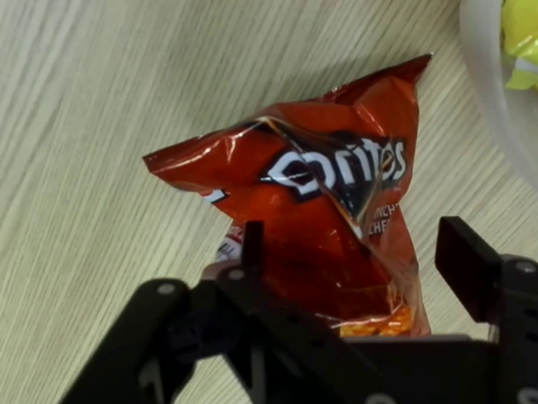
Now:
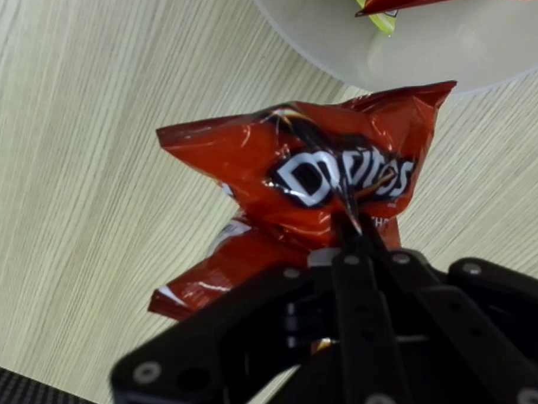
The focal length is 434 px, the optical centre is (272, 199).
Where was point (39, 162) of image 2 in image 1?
[57, 309]
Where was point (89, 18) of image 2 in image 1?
[148, 134]
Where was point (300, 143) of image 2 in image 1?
moved
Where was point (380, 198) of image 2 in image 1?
moved
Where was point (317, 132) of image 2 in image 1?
moved
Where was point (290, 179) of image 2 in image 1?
moved
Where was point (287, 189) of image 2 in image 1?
moved
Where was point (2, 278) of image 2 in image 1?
out of view
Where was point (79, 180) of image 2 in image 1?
hidden
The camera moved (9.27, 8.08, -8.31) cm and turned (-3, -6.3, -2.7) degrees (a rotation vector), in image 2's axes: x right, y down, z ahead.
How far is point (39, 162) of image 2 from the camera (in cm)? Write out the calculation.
Same point in image 1: (57, 309)
Lens distortion: small
With the camera's turn undone = (57, 309) rotated by (3, 6.3, 2.7) degrees = (111, 272)
Shift in y = 272 - 162 = 110 px
Pixels from centre = 272 - 199 = 73 px
Depth = (focal length * move down - pixels from centre * move ahead) / shift = (434 * 8.08 - 73 * (-8.31)) / 110 = (3506.72 - (-606.63)) / 110 = 4113.35 / 110 = 37.4 cm
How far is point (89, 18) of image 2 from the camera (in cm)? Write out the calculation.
Same point in image 1: (148, 134)
Lens distortion: small
With the camera's turn undone = (148, 134) rotated by (3, 6.3, 2.7) degrees = (201, 108)
Shift in x = 201 - 89 = 112 px
Pixels from centre = 201 - 272 = -71 px
Depth = (focal length * move right - pixels from centre * move ahead) / shift = (434 * 9.27 - (-71) * (-8.31)) / 112 = (4023.18 - 590.01) / 112 = 3433.17 / 112 = 30.7 cm
